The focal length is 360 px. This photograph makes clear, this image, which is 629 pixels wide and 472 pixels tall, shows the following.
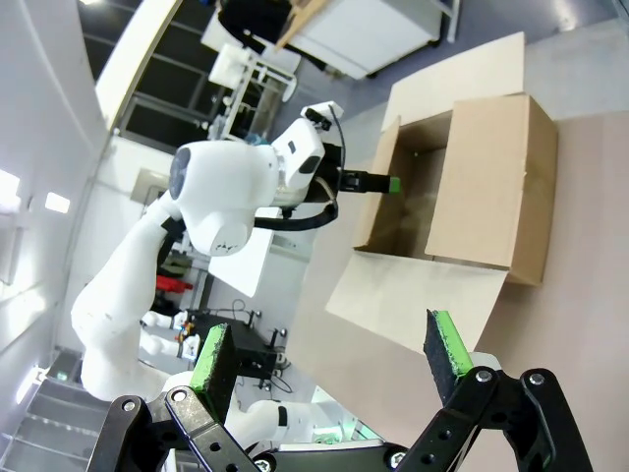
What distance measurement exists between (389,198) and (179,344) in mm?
2211

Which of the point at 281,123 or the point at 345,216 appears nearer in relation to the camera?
the point at 345,216

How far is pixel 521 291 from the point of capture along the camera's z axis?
45.7 centimetres

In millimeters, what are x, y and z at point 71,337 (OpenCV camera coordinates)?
(-3225, 1293, 3896)

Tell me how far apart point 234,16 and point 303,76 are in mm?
2006

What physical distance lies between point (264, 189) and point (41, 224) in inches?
129.18

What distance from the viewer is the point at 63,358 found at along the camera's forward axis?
3.715m

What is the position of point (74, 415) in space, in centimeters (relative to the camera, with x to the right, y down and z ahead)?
(-255.2, 186.2, 289.4)

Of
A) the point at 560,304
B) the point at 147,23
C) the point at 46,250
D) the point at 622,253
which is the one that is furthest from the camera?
the point at 147,23

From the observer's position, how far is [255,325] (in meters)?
3.332

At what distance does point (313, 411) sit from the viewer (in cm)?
88.0

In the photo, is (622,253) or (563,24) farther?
(563,24)

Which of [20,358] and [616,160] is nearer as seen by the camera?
[616,160]

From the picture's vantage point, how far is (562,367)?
1.192 feet

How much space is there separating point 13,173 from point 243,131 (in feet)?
10.162

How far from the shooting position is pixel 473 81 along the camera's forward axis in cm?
49.6

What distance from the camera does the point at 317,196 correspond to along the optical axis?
1.648 feet

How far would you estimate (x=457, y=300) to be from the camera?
1.425 ft

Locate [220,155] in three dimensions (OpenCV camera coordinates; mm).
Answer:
(-114, -104, 424)

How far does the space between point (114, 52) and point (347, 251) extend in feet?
14.769

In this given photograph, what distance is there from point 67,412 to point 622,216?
14.326ft

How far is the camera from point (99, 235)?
417.3 cm

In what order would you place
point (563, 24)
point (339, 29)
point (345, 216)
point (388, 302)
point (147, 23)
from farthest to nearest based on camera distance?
point (147, 23) > point (339, 29) > point (563, 24) > point (345, 216) > point (388, 302)
